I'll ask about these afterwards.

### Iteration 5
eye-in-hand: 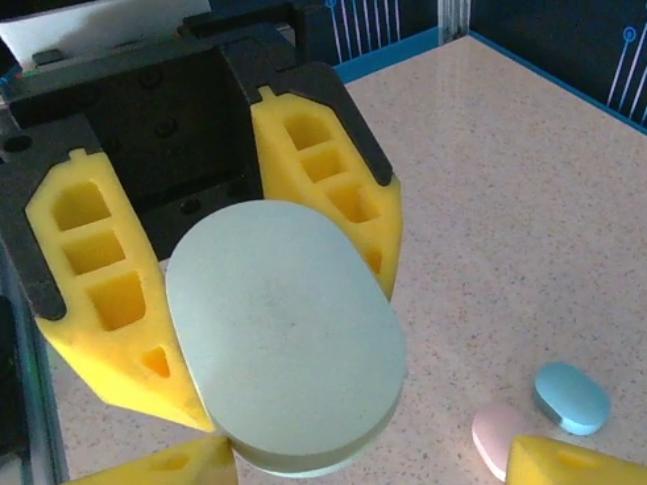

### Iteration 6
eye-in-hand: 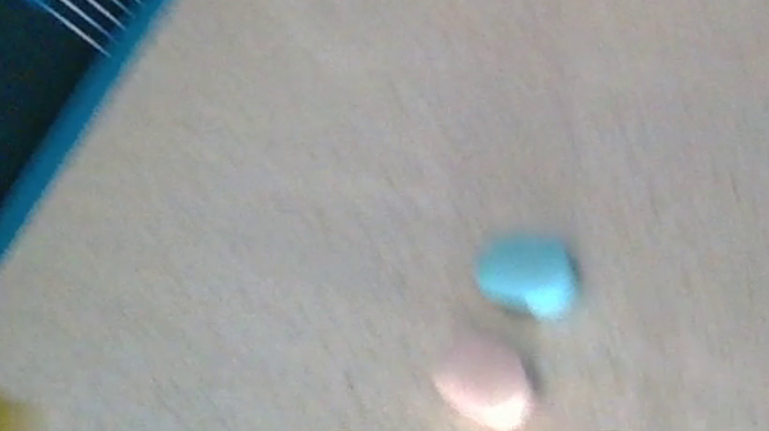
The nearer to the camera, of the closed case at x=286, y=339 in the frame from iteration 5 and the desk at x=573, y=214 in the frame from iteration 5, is the closed case.
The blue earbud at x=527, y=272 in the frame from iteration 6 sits 0.41 m from the camera.
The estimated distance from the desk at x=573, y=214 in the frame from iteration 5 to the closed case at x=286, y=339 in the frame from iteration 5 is 0.52 m.
